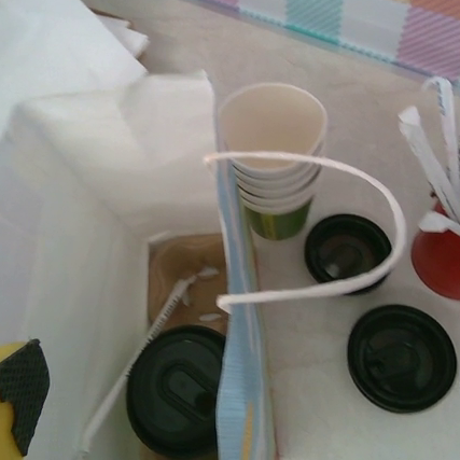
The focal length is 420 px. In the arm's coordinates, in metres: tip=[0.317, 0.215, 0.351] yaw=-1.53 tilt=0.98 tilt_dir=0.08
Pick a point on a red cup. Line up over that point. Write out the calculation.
Red cup: at (457, 268)
Where the gripper would land: (277, 423)
Offset right in the picture ≈ 0.162 m
Offset up in the picture ≈ 0.114 m
Picture right, in the arm's axes = (cos(yaw), sin(yaw)) = (cos(-1.53), sin(-1.53)) = (0.041, -0.999)
Picture up, in the arm's axes = (-sin(yaw), cos(yaw)) = (0.999, 0.041)
Move = offset right * picture right + offset up * picture up = 0.162 * (0.041, -0.999) + 0.114 * (0.999, 0.041) = (0.121, -0.157) m
New position = tip + move = (0.317, 0.215) + (0.121, -0.157) = (0.438, 0.058) m
Distance to move = sqrt(0.121^2 + (-0.157)^2) = 0.198 m
Already lined up (within 0.02 m)? 0.198 >= 0.02, so no
